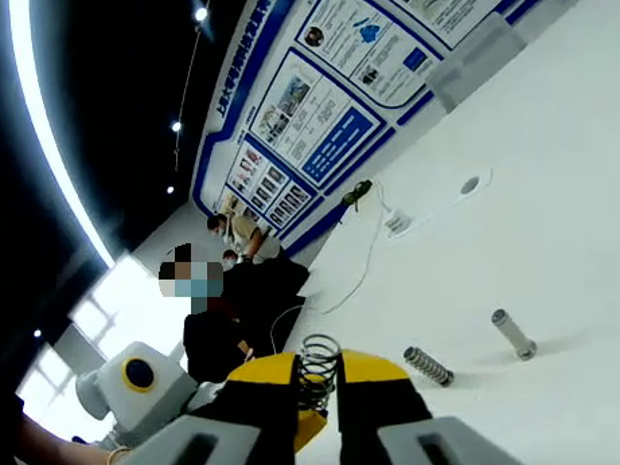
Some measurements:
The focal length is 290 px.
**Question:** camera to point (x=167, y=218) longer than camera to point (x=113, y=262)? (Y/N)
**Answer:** Y.

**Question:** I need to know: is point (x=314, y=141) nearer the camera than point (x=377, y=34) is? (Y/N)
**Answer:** N.

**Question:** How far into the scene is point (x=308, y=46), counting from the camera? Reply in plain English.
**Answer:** Maybe 6.5 feet.

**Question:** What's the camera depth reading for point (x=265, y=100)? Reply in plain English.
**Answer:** Its depth is about 8.6 feet.

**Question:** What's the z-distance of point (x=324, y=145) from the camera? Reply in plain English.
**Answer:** Point (x=324, y=145) sits about 8.8 feet away.

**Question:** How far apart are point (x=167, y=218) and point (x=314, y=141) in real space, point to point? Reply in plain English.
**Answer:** Close to 11.1 feet.

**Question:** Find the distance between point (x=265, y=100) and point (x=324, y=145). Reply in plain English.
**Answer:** Around 2.5 feet.

